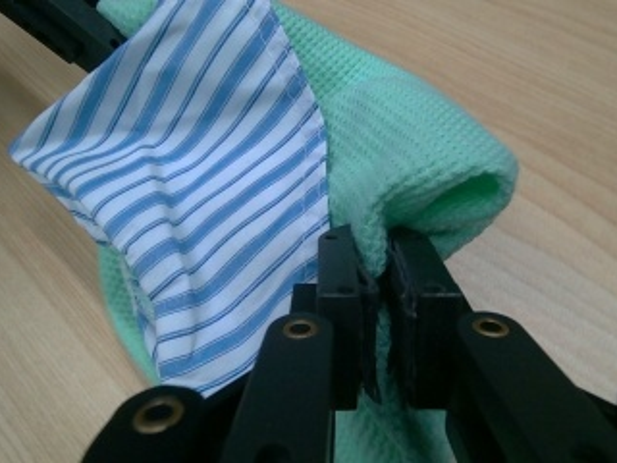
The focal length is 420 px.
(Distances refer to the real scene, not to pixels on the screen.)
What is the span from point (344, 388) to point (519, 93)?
171mm

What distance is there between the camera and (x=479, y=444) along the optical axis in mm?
64

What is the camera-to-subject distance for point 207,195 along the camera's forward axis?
0.15 meters

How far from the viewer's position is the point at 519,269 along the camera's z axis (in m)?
0.15

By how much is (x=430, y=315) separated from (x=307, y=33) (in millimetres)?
96

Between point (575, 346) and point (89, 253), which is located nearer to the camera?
point (575, 346)

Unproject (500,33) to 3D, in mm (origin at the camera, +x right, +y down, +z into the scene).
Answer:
(98, -101, 206)

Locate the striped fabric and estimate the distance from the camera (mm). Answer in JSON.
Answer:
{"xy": [187, 164], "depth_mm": 155}

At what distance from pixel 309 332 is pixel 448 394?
29 mm

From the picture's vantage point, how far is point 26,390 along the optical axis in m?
0.15

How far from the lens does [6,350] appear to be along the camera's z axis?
6.22 inches

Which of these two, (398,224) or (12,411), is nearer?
(398,224)

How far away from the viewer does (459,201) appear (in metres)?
0.09

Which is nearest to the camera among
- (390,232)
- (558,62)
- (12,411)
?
(390,232)

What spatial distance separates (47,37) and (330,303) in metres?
0.13

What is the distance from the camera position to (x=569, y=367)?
5.28 inches

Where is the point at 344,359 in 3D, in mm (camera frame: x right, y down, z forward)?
(7, 23, 75)

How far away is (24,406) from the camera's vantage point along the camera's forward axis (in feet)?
0.49
